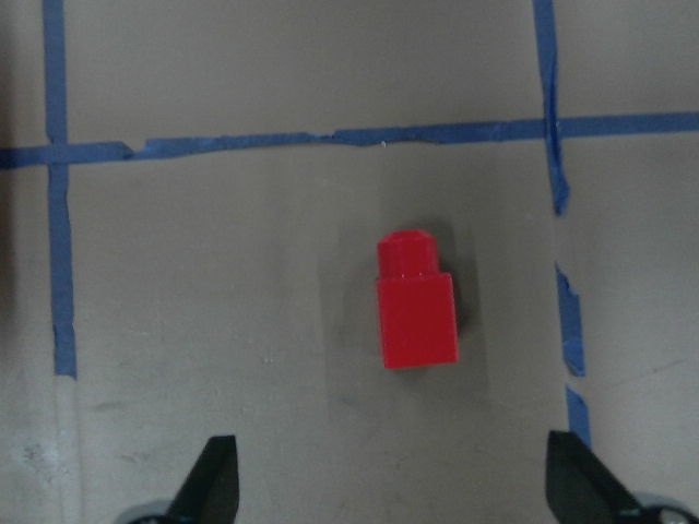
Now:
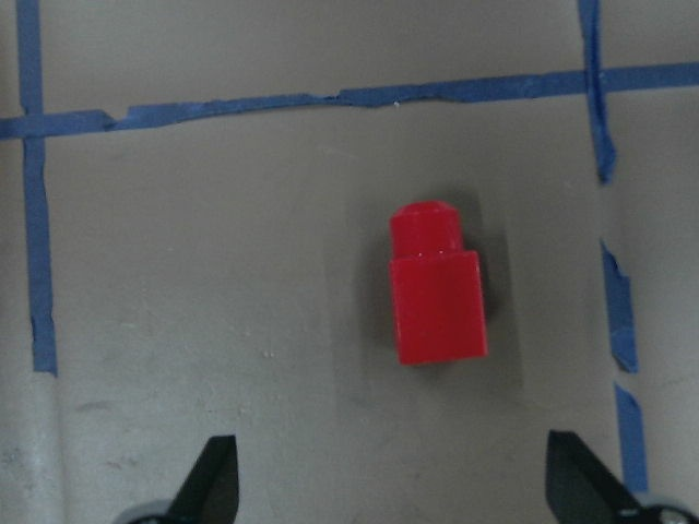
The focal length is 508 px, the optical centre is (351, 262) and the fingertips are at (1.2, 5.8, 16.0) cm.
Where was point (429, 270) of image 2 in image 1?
[411, 289]
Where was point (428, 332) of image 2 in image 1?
[409, 341]
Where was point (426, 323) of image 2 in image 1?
[407, 334]
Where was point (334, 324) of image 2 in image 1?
[327, 334]
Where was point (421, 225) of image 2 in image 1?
[404, 250]
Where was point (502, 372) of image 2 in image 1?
[471, 376]
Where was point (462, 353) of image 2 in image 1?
[437, 359]
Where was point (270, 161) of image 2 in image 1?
[272, 190]
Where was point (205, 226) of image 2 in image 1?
[214, 247]
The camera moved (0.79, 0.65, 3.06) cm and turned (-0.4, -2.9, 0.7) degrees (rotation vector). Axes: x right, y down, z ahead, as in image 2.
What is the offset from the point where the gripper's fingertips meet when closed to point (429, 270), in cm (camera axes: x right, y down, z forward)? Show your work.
Same point in image 1: (411, 289)
Lens distortion: small
Corrected for the turn = (411, 289) rotated by (0.4, 2.9, -0.7) degrees = (438, 285)
Parallax in y = 285 - 270 = 15 px
Pixels from centre = 285 - 262 = 23 px
Depth = (focal length * move down - pixels from centre * move ahead) / parallax = (508 * 0.65 - 23 * 3.06) / 15 = (330.2 - 70.38) / 15 = 259.82 / 15 = 17.3 cm
Right of the camera = (x - centre x) * depth / focal length = (429 - 351) * 17.3 / 508 = 2.7 cm
Down from the camera = (y - centre y) * depth / focal length = (270 - 262) * 17.3 / 508 = 0.3 cm
From the fingertips = (right, down, depth) - fingertips = (2.7, 0.3, 17.3) - (1.2, 5.8, 16.0) = (1.5, -5.5, 1.3) cm
Between the fingers? no
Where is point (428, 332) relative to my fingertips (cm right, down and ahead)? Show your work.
Same point in image 1: (409, 341)
Lens distortion: small
Corrected for the turn = (409, 341) rotated by (0.4, 2.9, -0.7) degrees = (436, 337)
Parallax in x = 436 - 428 = 8 px, too small to triangulate
Depth by eye ~ 17.5 cm
Right of the camera = (x - centre x) * depth / focal length = (428 - 351) * 17.5 / 508 = 2.7 cm
Down from the camera = (y - centre y) * depth / focal length = (332 - 262) * 17.5 / 508 = 2.4 cm
From the fingertips = (right, down, depth) - fingertips = (2.7, 2.4, 17.5) - (1.2, 5.8, 16.0) = (1.5, -3.4, 1.5) cm
Between the fingers? no
